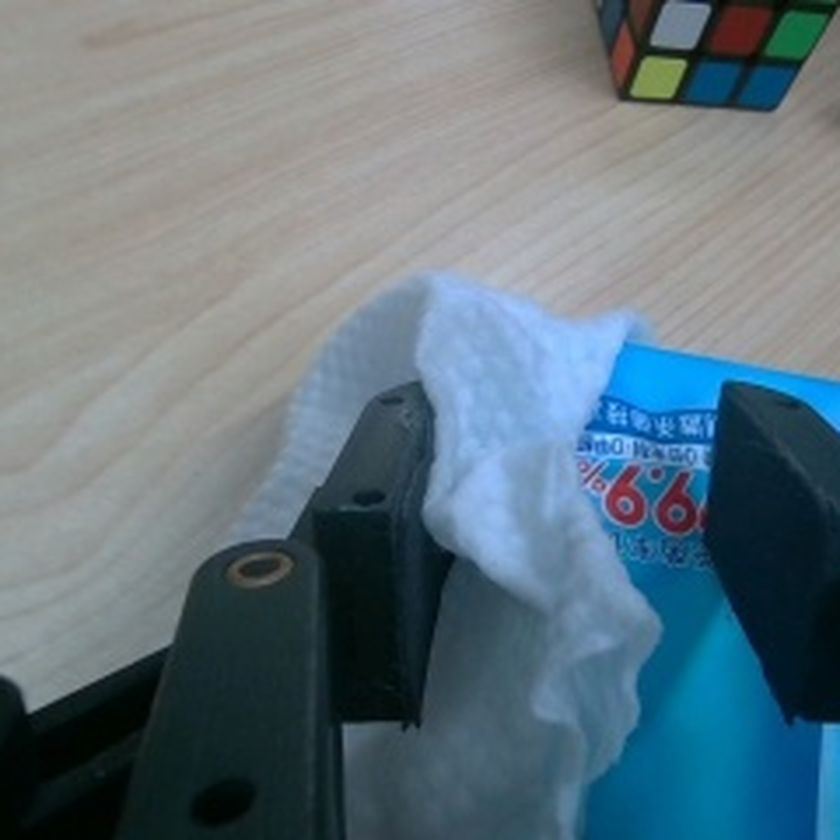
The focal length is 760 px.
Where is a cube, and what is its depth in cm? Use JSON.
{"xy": [715, 54], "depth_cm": 22.8}
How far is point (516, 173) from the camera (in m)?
0.22
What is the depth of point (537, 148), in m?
0.22
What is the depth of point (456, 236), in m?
0.20
